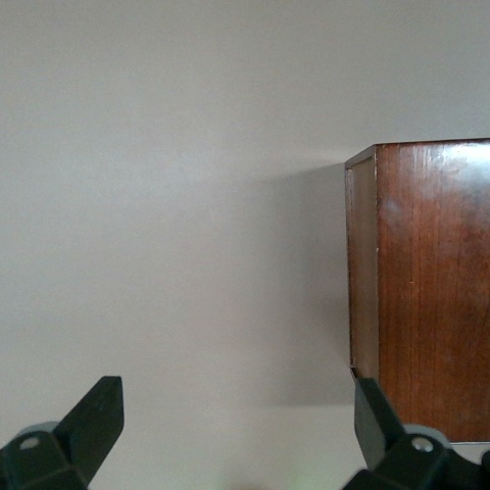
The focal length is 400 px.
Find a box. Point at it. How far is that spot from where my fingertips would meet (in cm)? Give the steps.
Where the fingertips would meet: pixel (238, 399), depth ~ 16.4 cm
Box: pixel (475, 287), depth ~ 43.3 cm
Forward = object depth - fingertip depth = 43.3 - 16.4 = 26.9 cm
Right of the fingertips ~ 24.3 cm
Down from the fingertips ~ -2.0 cm
Distance = sqrt(forward**2 + right**2 + down**2) = sqrt(26.9**2 + 24.3**2 + (-2.0)**2) = 36.3 cm
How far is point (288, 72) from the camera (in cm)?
61.5
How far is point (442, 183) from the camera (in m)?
0.421
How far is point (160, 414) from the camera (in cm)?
69.4
